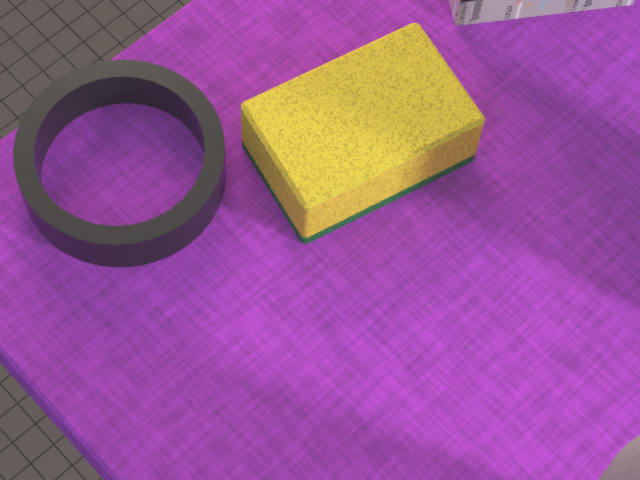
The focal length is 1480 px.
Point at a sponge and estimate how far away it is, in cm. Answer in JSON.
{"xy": [360, 132], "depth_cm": 65.4}
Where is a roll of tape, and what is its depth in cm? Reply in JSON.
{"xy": [106, 92], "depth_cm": 68.9}
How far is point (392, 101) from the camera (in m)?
0.66
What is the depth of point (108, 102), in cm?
69.7
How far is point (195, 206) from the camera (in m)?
0.65
